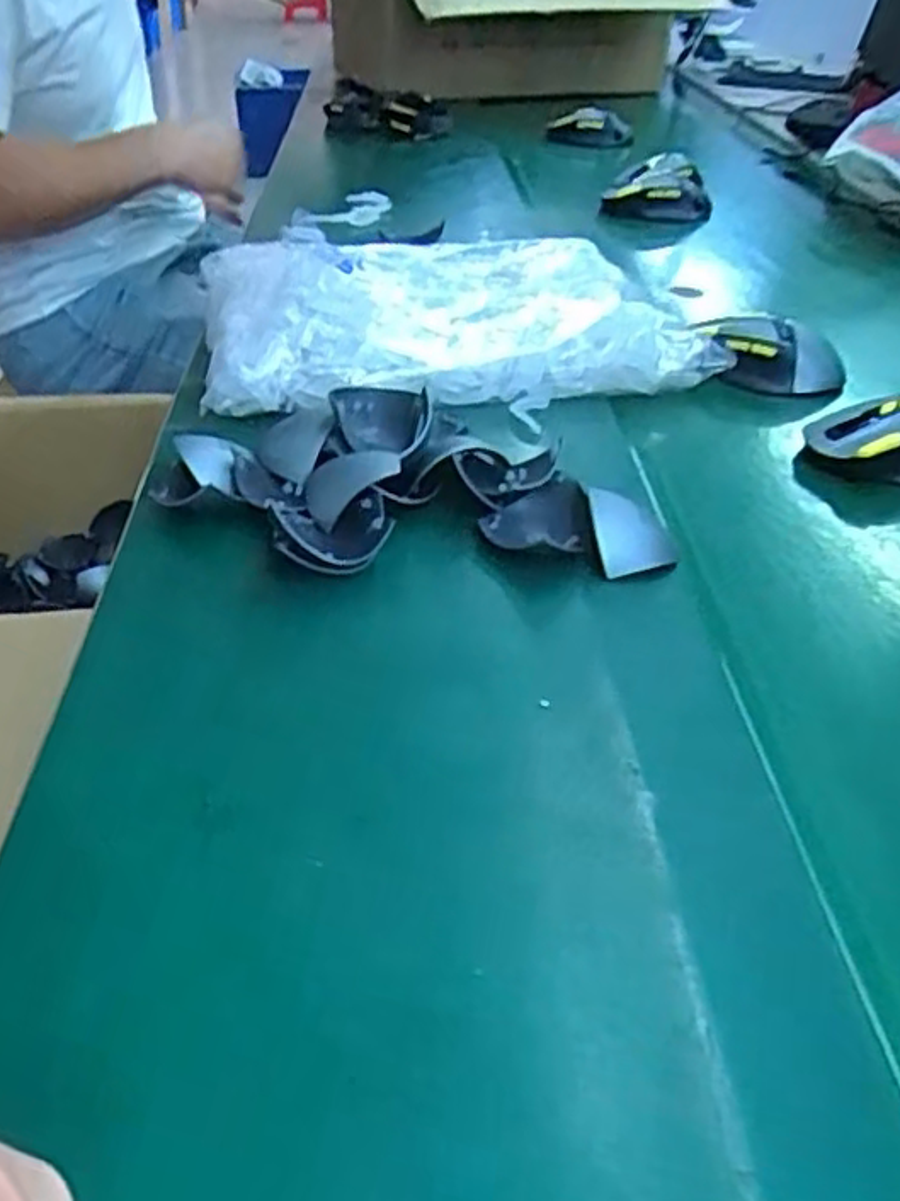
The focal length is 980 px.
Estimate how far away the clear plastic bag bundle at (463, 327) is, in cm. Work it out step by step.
Opposite edges: (207, 364), (729, 358)
Real size ≈ 38.4 cm
Size in pixels = sqrt((729 - 207)^2 + (364 - 358)^2) = 522 px
Depth = focal length * real size / size in pixels = 980 * 38.4 / 522 = 72.1 cm
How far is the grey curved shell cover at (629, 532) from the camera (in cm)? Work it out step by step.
Opposite edges: (593, 486), (616, 580)
Real size ≈ 5.0 cm
Size in pixels = sqrt((616 - 593)^2 + (580 - 486)^2) = 97 px
Depth = focal length * real size / size in pixels = 980 * 5.0 / 97 = 50.5 cm
